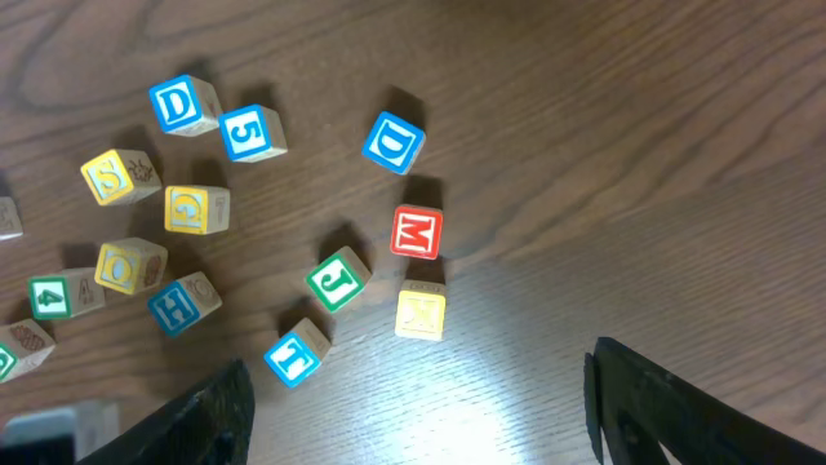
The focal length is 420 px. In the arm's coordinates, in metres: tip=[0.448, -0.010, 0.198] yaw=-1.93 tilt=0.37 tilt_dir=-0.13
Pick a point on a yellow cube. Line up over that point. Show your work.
Yellow cube: at (422, 302)
Going straight down, the gripper lands at: (435, 260)
Error right in the image ≈ -0.007 m
Error up in the image ≈ -0.024 m
Image right, in the arm's axes = (cos(yaw), sin(yaw)) = (cos(-1.93), sin(-1.93)) = (-0.352, -0.936)
Image up, in the arm's axes = (-sin(yaw), cos(yaw)) = (0.936, -0.352)
Move = error right × image right + error up × image up = -0.007 × (-0.352, -0.936) + (-0.024) × (0.936, -0.352) = (-0.020, 0.015) m
Target = tip + move = (0.448, -0.010) + (-0.020, 0.015) = (0.428, 0.005) m
Length of the move = √((-0.020)² + 0.015²) = 0.025 m
Lined up to begin with (within 0.02 m)? 0.025 ≥ 0.02, so no
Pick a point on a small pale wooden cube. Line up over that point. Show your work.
Small pale wooden cube: at (133, 257)
Going straight down, the gripper lands at: (435, 260)
Error right in the image ≈ -0.207 m
Error up in the image ≈ 0.002 m
Image right, in the arm's axes = (cos(yaw), sin(yaw)) = (cos(-1.93), sin(-1.93)) = (-0.352, -0.936)
Image up, in the arm's axes = (-sin(yaw), cos(yaw)) = (0.936, -0.352)
Move = error right × image right + error up × image up = -0.207 × (-0.352, -0.936) + 0.002 × (0.936, -0.352) = (0.075, 0.193) m
Target = tip + move = (0.448, -0.010) + (0.075, 0.193) = (0.523, 0.183) m
Length of the move = √(0.075² + 0.193²) = 0.207 m
Lined up to begin with (within 0.02 m)? 0.207 ≥ 0.02, so no
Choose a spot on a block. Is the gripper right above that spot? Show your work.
Block: at (293, 359)
Going straight down, the gripper lands at: (435, 260)
Error right in the image ≈ -0.095 m
Error up in the image ≈ -0.067 m
Image right, in the arm's axes = (cos(yaw), sin(yaw)) = (cos(-1.93), sin(-1.93)) = (-0.352, -0.936)
Image up, in the arm's axes = (-sin(yaw), cos(yaw)) = (0.936, -0.352)
Move = error right × image right + error up × image up = -0.095 × (-0.352, -0.936) + (-0.067) × (0.936, -0.352) = (-0.029, 0.113) m
Target = tip + move = (0.448, -0.010) + (-0.029, 0.113) = (0.419, 0.103) m
Length of the move = √((-0.029)² + 0.113²) = 0.117 m
Lined up (within 0.02 m)? 0.117 ≥ 0.02, so no
